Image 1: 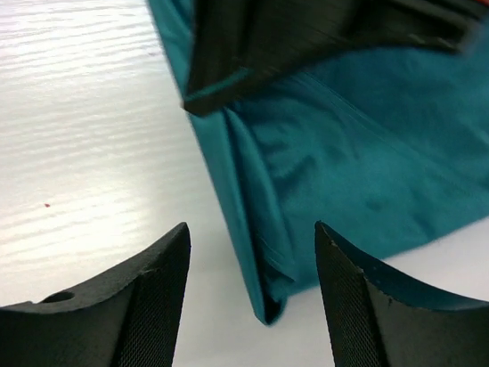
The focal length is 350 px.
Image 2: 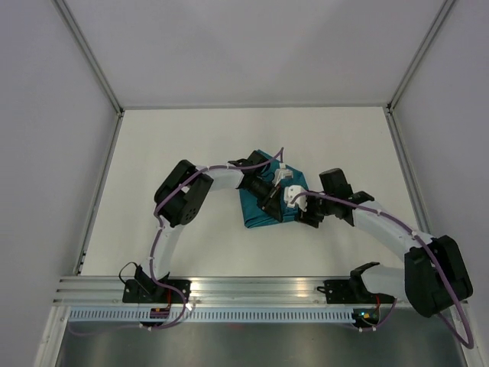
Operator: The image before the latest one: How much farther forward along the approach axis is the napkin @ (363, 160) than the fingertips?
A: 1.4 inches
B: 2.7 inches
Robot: B
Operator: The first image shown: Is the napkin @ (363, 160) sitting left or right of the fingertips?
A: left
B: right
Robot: B
